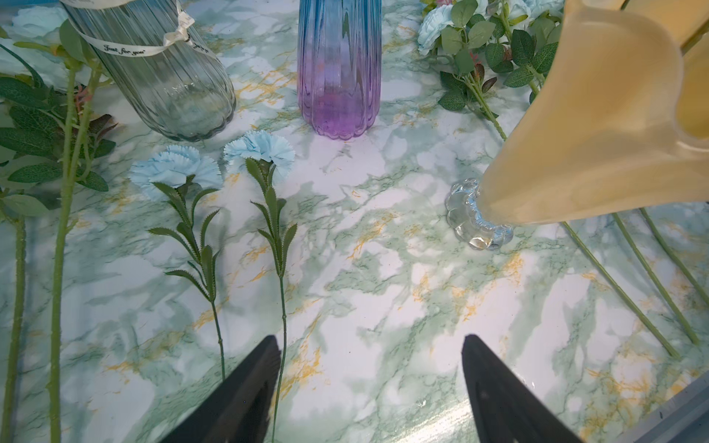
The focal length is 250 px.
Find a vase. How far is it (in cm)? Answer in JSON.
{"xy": [338, 26], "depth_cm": 23.4}
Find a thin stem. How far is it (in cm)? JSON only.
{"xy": [626, 234], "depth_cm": 32.5}
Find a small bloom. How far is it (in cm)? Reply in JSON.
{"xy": [180, 162], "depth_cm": 24.3}
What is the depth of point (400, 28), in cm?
43.0
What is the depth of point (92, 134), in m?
0.28
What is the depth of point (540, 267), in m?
0.31
